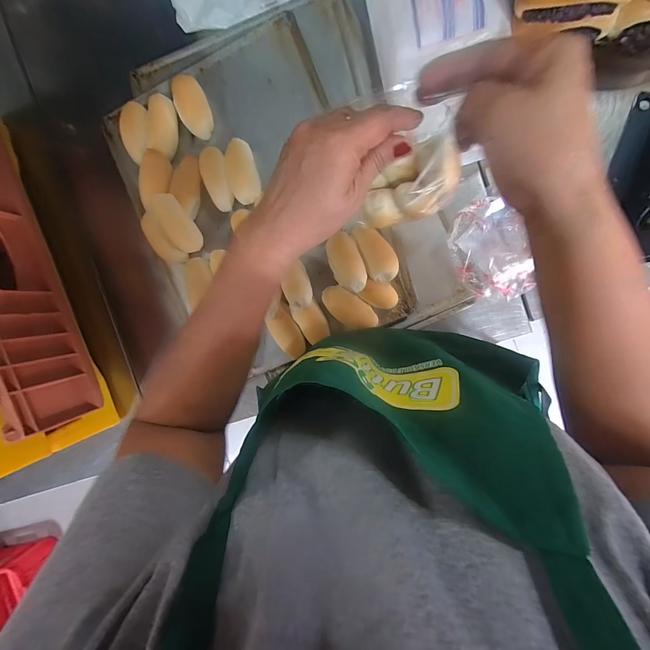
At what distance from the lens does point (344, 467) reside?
0.18 meters

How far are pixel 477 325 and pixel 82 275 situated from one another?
638 mm

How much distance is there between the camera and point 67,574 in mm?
159

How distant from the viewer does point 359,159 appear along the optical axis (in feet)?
0.69

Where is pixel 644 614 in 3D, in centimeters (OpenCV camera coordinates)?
(12.5, 11.3, 12.4)

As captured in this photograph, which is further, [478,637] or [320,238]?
[320,238]

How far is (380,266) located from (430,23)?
290mm

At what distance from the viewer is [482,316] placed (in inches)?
17.66

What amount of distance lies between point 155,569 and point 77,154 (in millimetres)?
686

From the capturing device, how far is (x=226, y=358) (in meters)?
0.27

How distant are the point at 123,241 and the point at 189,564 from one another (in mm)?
668

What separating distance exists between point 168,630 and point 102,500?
10.2cm

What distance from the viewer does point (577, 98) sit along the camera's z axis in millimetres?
168

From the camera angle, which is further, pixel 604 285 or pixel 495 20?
pixel 495 20

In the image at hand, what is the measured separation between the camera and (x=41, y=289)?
445 millimetres

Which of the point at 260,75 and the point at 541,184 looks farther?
the point at 260,75

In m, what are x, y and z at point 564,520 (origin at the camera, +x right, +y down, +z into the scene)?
(0.108, 0.088, 0.143)

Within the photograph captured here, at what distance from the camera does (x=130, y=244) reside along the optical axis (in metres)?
0.66

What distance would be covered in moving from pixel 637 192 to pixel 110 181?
2.720 ft

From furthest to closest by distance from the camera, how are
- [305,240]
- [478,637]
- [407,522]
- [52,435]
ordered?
1. [52,435]
2. [305,240]
3. [407,522]
4. [478,637]

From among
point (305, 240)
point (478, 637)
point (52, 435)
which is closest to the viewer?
point (478, 637)

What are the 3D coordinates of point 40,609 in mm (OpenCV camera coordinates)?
(-133, 133, 149)

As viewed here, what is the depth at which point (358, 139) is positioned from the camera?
202 millimetres
